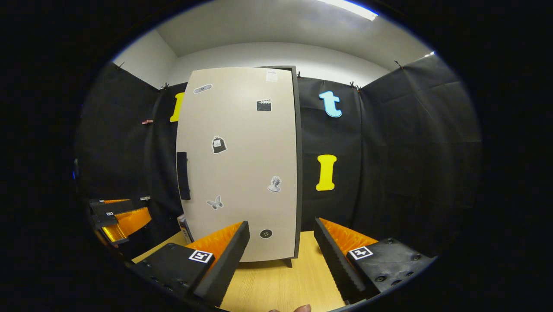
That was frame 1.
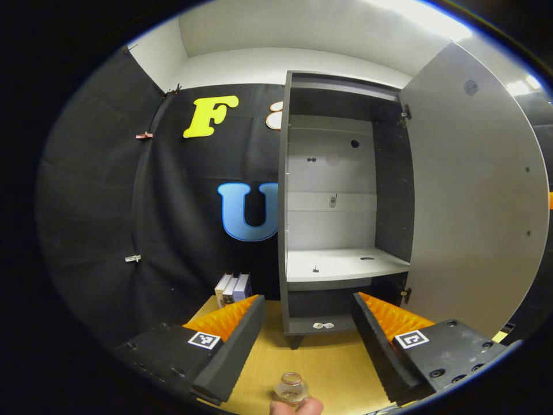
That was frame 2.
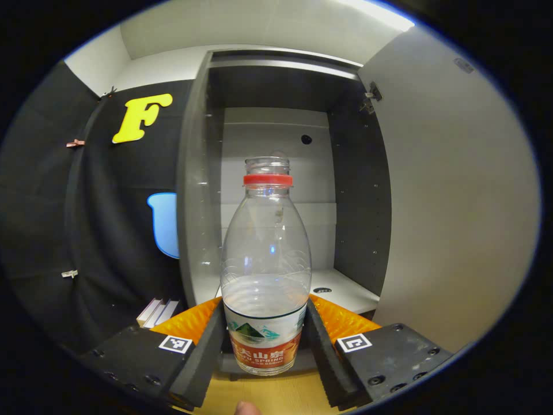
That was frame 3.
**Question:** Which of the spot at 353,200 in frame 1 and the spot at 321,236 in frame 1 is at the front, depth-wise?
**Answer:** the spot at 321,236 in frame 1

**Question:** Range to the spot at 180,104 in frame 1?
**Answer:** 73.8 cm

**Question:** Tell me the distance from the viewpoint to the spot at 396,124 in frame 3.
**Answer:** 25.2 cm

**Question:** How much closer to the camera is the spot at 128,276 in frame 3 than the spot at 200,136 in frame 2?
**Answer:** 29.5 cm

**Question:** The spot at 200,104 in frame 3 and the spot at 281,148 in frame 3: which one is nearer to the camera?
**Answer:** the spot at 200,104 in frame 3

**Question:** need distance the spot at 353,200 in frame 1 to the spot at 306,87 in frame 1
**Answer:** 106.0 cm

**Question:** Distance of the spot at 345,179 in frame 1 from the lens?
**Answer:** 94.2 cm

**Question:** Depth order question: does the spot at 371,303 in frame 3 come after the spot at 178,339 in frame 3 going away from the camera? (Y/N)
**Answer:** Y

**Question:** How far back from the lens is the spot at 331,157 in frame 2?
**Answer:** 66.2 cm

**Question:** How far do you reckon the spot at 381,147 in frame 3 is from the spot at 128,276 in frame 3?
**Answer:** 99.9 cm

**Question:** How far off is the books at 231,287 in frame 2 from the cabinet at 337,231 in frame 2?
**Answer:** 44.0 cm

